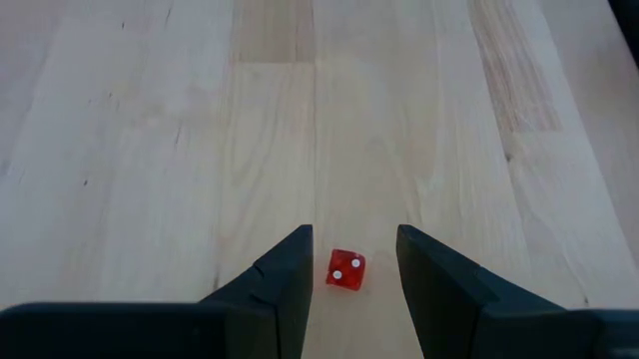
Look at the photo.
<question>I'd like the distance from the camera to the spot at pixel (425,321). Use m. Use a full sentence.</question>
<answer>The spot at pixel (425,321) appears at a camera distance of 0.083 meters.</answer>
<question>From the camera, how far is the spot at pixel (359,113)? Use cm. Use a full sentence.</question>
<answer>Relative to the camera, the spot at pixel (359,113) sits at a depth of 18.4 centimeters.</answer>
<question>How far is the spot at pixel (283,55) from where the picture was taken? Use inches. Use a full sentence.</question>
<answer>The camera is separated from the spot at pixel (283,55) by 7.7 inches.</answer>
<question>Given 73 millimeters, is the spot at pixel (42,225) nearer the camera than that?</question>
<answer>nope</answer>
